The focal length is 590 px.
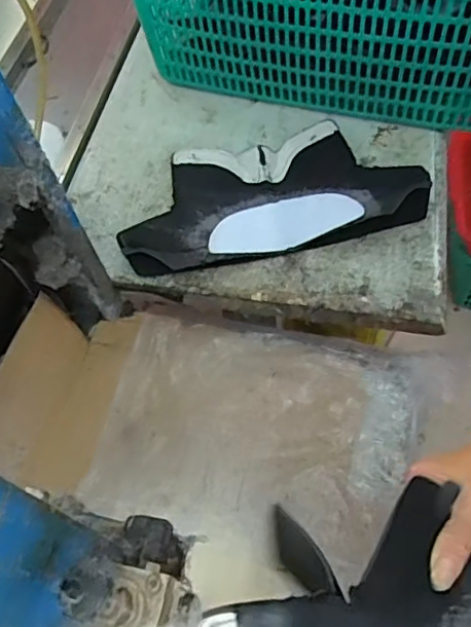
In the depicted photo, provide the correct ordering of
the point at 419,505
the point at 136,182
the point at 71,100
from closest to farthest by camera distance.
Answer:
the point at 419,505
the point at 136,182
the point at 71,100

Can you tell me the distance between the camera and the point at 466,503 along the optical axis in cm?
39.8

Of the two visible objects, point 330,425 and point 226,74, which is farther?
point 226,74

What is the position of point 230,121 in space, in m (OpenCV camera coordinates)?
(-0.007, -0.287, 0.859)

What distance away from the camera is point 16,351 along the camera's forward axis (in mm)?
660

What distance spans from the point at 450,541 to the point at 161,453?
1.160 ft

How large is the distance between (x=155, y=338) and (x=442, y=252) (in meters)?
0.37

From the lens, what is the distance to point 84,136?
0.84 metres

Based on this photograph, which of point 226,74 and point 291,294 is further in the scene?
point 226,74

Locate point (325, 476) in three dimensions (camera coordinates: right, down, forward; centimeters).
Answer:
(10.0, 17.8, 66.6)

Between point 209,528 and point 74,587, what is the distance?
1.421 ft

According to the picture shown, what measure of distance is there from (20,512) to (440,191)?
0.68 meters

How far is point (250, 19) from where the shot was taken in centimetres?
71.2

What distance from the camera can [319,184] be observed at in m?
0.74

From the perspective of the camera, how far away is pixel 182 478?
0.68 metres

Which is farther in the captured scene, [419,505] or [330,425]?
[330,425]

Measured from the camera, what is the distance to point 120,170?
80.9cm

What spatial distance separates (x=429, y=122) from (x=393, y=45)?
0.14m

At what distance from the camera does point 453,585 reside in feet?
1.27

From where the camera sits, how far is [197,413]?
2.236 ft

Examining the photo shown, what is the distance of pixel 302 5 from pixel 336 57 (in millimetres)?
79

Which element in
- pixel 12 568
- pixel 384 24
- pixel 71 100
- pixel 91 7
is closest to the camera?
pixel 12 568

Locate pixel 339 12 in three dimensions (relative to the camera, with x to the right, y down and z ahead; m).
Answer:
(0.123, -0.355, 0.668)
